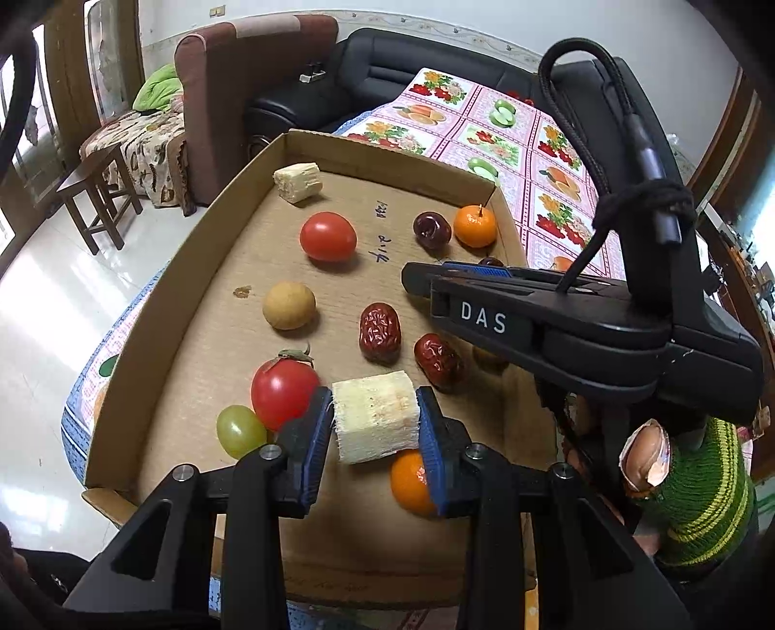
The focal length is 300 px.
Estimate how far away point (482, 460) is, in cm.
7.0
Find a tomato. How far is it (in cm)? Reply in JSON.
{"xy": [327, 237], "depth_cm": 17.2}
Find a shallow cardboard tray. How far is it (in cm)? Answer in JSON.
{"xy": [194, 348], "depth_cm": 14.7}
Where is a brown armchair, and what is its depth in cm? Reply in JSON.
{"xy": [224, 82], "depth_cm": 78.9}
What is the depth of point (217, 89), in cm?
79.0
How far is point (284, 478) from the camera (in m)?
0.068
